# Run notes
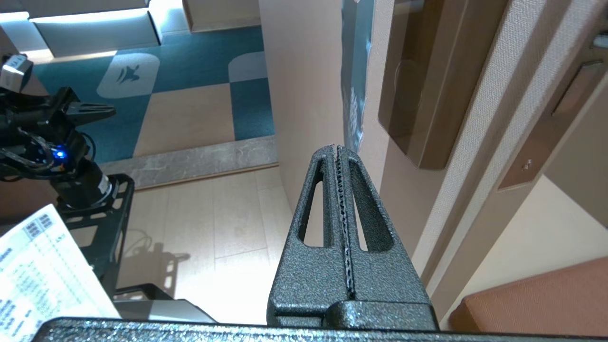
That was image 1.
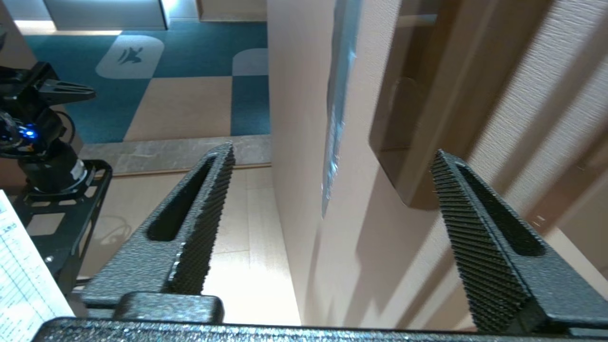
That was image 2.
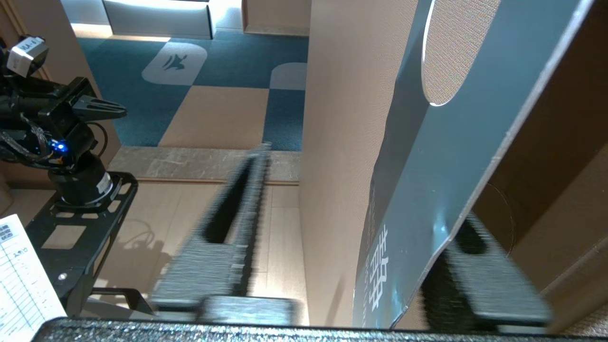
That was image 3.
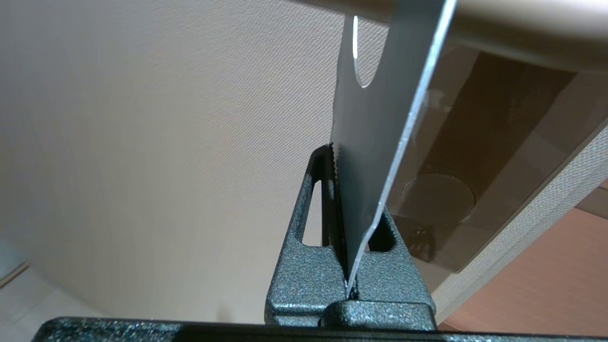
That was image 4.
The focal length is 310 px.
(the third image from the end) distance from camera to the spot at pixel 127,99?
Approximately 184.3 centimeters
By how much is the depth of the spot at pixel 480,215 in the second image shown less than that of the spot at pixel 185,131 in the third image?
159.8 centimeters
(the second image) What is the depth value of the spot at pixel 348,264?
Approximately 40.3 centimeters
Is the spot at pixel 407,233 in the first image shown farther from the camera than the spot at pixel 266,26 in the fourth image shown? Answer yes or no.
Yes
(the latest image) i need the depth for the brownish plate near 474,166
Approximately 15.2 centimeters
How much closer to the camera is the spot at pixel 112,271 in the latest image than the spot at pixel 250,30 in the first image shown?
228.4 centimeters
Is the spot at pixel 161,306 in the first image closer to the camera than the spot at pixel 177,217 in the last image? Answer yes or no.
No
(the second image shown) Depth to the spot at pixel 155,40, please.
Approximately 256.0 centimeters
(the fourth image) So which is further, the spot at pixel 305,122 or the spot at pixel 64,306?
The spot at pixel 64,306
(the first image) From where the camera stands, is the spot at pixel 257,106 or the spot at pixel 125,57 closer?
The spot at pixel 257,106
